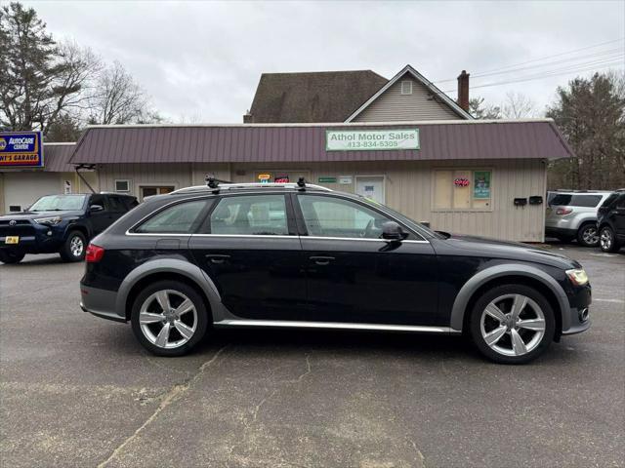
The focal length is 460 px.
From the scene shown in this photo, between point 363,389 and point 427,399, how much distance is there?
1.61ft

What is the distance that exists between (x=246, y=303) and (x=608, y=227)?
12.5 metres

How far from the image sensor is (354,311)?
421 centimetres

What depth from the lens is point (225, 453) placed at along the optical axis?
2773mm

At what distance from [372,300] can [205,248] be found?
161 centimetres

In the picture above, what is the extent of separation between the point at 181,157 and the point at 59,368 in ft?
38.5

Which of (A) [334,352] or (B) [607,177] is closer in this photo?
(A) [334,352]

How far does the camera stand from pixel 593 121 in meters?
29.5

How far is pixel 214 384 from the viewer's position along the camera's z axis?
377 centimetres

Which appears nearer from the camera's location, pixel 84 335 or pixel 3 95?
pixel 84 335

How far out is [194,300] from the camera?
170 inches

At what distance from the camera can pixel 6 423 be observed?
314 cm

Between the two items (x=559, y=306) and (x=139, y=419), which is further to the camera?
(x=559, y=306)

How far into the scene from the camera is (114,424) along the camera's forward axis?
10.2ft

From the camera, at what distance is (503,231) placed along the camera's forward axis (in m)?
15.3

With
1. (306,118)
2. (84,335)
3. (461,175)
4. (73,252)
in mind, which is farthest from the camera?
(306,118)

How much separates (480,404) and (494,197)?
42.3 feet

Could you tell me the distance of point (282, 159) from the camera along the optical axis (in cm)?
1484

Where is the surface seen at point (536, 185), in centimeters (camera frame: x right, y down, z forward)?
(723, -156, 1498)

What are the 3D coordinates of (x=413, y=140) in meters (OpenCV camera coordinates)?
(3.19, -2.95, 14.67)

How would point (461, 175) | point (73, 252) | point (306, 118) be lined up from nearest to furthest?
point (73, 252), point (461, 175), point (306, 118)

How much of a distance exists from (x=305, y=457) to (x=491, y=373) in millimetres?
2032

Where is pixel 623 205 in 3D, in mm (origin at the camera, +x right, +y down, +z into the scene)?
(8281, -767, 12367)
